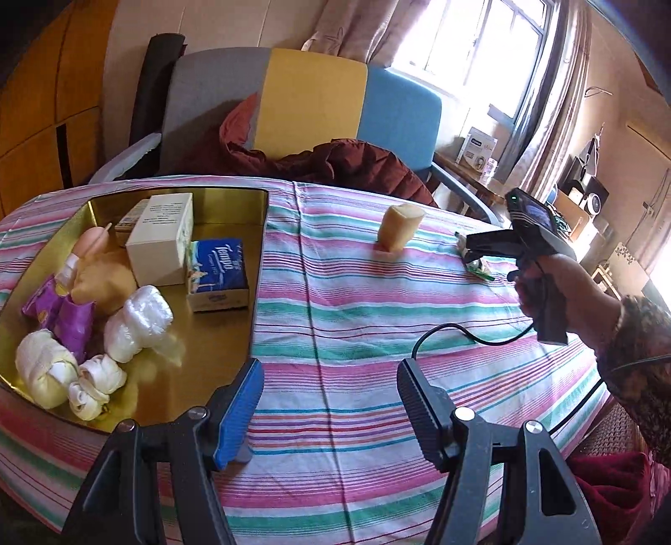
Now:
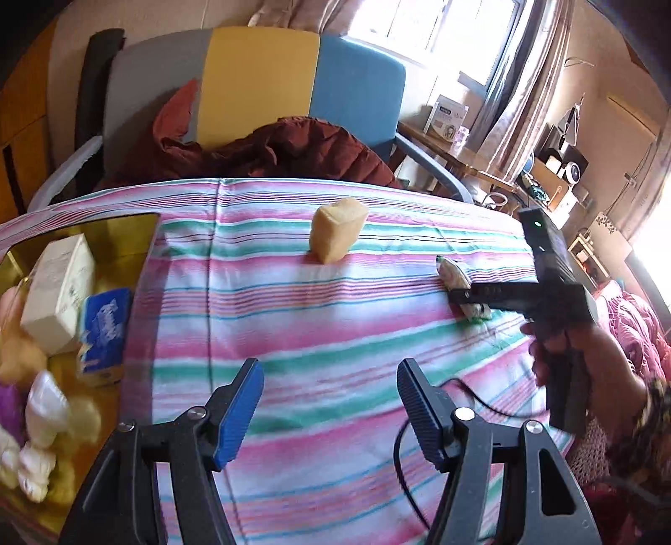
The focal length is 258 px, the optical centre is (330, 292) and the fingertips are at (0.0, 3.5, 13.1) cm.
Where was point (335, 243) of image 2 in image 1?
[399, 235]
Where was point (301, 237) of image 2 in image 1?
[368, 231]
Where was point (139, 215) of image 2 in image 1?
[245, 190]
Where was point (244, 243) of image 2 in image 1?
[325, 229]
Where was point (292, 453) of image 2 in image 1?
[376, 375]
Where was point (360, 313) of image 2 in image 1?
[419, 287]
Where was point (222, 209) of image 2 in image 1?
[301, 203]
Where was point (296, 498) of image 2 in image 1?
[379, 412]
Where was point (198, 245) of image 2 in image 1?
[287, 224]
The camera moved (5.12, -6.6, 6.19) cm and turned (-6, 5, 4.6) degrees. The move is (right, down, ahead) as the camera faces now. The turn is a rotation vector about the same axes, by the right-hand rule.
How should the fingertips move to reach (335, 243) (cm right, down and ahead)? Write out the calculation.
In image 1: (399, 235)
Lens distortion: too large to triangulate
Estimated depth ≈ 25.3 cm
Right of the camera = (x - centre x) × depth / focal length = (335 - 330) × 25.3 / 258 = 0.5 cm
Down from the camera = (y - centre y) × depth / focal length = (243 - 292) × 25.3 / 258 = -4.8 cm
From the fingertips = (right, down, depth) - fingertips = (0.5, -4.8, 25.3) - (0.0, 3.5, 13.1) = (0.5, -8.3, 12.2) cm
Would the fingertips close on that exact spot? no
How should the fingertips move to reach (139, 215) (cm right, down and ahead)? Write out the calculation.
In image 1: (245, 190)
Lens distortion: too large to triangulate
Estimated depth ≈ 19.0 cm
Right of the camera ≈ -18.3 cm
Down from the camera ≈ -7.4 cm
From the fingertips = (right, down, depth) - fingertips = (-18.3, -7.4, 19.0) - (0.0, 3.5, 13.1) = (-18.3, -10.9, 5.9) cm
Would the fingertips close on that exact spot? no
